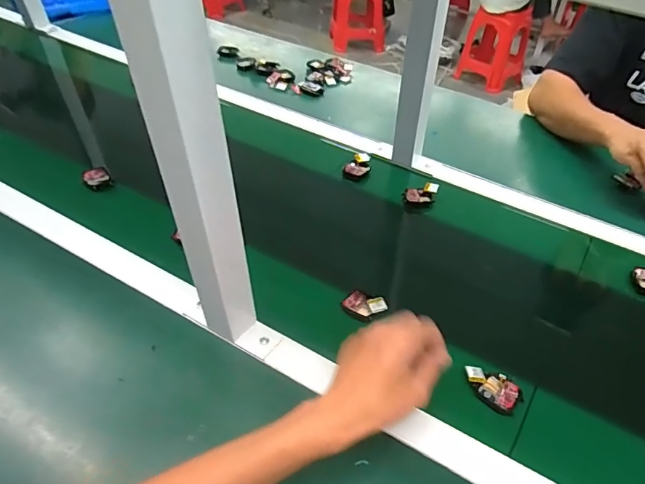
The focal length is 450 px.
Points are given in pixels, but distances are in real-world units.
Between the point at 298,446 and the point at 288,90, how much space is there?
0.80 m

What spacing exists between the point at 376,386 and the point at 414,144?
486mm

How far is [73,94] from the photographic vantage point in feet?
4.27

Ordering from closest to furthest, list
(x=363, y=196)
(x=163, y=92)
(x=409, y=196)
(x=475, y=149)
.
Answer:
(x=163, y=92)
(x=409, y=196)
(x=363, y=196)
(x=475, y=149)

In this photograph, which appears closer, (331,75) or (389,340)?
(389,340)

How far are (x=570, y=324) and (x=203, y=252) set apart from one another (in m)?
1.12

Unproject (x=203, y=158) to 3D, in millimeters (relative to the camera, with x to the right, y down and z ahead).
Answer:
(-87, -60, 364)

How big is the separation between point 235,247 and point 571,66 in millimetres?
806

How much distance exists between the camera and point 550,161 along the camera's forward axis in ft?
2.75

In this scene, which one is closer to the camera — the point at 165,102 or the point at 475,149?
the point at 165,102

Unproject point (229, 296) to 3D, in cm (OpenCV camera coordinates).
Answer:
(-9.2, 5.8, 46.5)

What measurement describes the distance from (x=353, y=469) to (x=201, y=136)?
1.011 ft

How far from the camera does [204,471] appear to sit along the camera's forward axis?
311mm

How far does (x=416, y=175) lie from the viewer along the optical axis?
77.6 cm

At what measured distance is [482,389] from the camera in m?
0.45

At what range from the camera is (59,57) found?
3.984 ft

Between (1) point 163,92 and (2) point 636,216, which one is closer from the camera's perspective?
(1) point 163,92

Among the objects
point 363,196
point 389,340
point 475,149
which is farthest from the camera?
point 475,149

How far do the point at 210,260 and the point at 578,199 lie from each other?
0.65 meters

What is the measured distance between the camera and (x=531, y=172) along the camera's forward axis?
827 mm

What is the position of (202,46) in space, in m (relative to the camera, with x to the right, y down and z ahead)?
(-0.076, -0.125, 0.326)

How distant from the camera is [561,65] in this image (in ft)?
2.97

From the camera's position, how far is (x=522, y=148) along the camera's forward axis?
878mm
